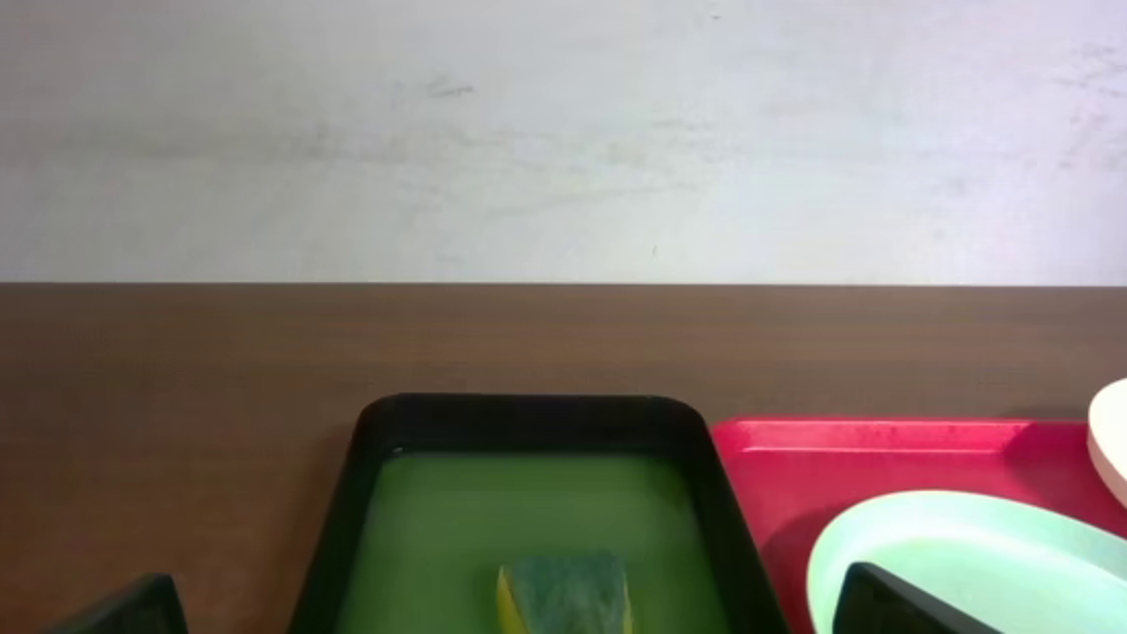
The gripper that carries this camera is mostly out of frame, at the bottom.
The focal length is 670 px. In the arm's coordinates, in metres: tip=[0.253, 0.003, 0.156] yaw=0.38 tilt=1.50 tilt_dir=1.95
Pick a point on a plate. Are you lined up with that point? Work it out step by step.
Plate: pixel (1038, 573)
Where the gripper would land, going straight down: below the image
Offset right in the image ≈ 0.250 m
Offset up in the image ≈ 0.157 m
Image right, in the arm's axes = (cos(yaw), sin(yaw)) = (cos(0.38), sin(0.38)) = (0.929, 0.371)
Image up, in the arm's axes = (-sin(yaw), cos(yaw)) = (-0.371, 0.929)
Move = offset right × image right + offset up × image up = 0.250 × (0.929, 0.371) + 0.157 × (-0.371, 0.929) = (0.174, 0.239) m
Target = tip + move = (0.253, 0.003) + (0.174, 0.239) = (0.427, 0.242) m
Distance to move = √(0.174² + 0.239²) = 0.296 m
Lined up (within 0.02 m)? 0.296 ≥ 0.02, so no
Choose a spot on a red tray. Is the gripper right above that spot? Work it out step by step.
Red tray: pixel (806, 467)
Where the gripper would land, going straight down: below the image
Offset right in the image ≈ 0.171 m
Offset up in the image ≈ 0.241 m
Image right, in the arm's axes = (cos(yaw), sin(yaw)) = (cos(0.38), sin(0.38)) = (0.929, 0.371)
Image up, in the arm's axes = (-sin(yaw), cos(yaw)) = (-0.371, 0.929)
Move = offset right × image right + offset up × image up = 0.171 × (0.929, 0.371) + 0.241 × (-0.371, 0.929) = (0.069, 0.287) m
Target = tip + move = (0.253, 0.003) + (0.069, 0.287) = (0.322, 0.290) m
Distance to move = √(0.069² + 0.287²) = 0.295 m
Lined up (within 0.02 m)? 0.295 ≥ 0.02, so no
